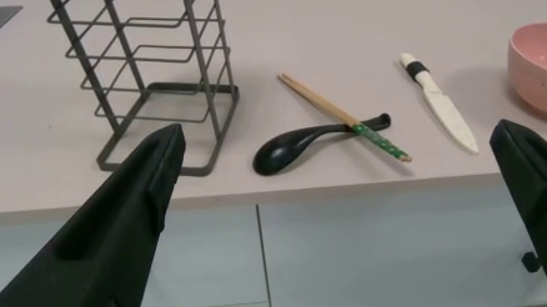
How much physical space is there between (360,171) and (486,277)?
11.98 inches

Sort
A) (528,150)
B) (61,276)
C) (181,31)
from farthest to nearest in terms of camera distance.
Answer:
1. (181,31)
2. (528,150)
3. (61,276)

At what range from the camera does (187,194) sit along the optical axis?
0.39 m

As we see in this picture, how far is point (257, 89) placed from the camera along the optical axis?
529mm

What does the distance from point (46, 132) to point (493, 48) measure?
0.61 meters

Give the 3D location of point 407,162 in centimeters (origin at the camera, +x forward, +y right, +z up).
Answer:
(40.8, 13.8, -0.9)

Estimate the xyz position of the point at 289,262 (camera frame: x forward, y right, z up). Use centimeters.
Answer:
(48.9, 1.9, -13.1)

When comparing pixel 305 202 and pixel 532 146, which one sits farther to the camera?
pixel 305 202

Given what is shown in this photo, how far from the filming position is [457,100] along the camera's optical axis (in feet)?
1.59

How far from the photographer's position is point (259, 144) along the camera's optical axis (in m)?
0.44

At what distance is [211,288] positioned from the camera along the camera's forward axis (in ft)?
1.72

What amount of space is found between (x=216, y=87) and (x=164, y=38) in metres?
0.21

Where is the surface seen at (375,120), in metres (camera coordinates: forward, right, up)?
(0.453, 0.115, 0.037)

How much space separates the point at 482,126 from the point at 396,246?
0.17 meters

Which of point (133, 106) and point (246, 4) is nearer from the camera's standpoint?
point (133, 106)

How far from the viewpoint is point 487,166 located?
39.5 cm

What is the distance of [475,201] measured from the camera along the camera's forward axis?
433 millimetres

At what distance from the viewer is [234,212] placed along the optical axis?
42.3 cm

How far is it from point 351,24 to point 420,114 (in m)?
0.26

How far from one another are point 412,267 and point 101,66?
1.658 feet

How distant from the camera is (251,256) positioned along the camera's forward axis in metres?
0.48

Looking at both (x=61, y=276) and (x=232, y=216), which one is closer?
(x=61, y=276)

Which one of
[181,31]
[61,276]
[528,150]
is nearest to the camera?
[61,276]
